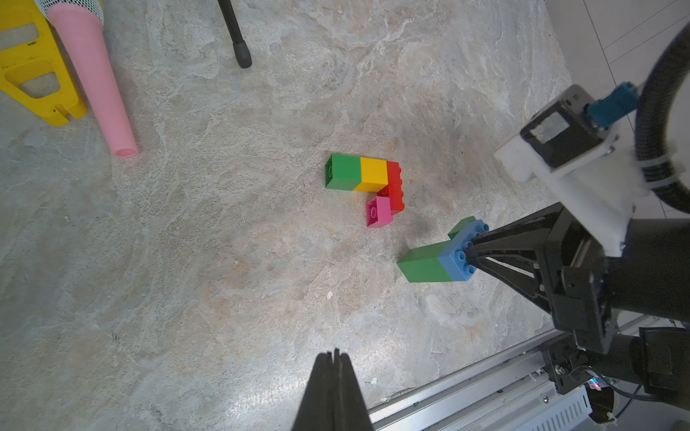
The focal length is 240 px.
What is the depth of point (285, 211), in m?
0.287
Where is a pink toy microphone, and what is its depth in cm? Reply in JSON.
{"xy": [75, 17], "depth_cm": 22.7}
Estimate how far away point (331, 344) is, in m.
0.274
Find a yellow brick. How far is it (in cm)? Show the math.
Location: (375, 168)
Edges: (361, 174), (387, 178)
Apparent span = sqrt((387 - 361)^2 + (178 - 174)^2) = 26 px
Real span: about 3.5 cm
Distance from the camera = focal length * real span / apparent span = 240 * 3.5 / 26 = 32.3 cm
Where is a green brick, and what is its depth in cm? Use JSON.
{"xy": [343, 166], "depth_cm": 29.4}
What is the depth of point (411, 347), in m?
0.305
